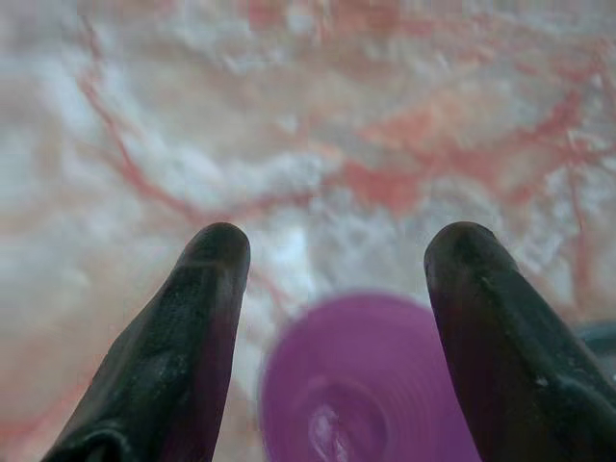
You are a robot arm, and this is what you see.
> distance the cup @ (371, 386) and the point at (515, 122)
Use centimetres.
27.1 centimetres
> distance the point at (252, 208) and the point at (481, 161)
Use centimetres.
18.8 centimetres
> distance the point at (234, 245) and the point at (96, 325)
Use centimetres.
14.4 centimetres
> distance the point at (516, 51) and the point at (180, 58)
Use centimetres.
32.2 centimetres
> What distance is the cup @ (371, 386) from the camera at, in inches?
7.7 inches
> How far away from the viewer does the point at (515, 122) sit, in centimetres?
34.2 centimetres
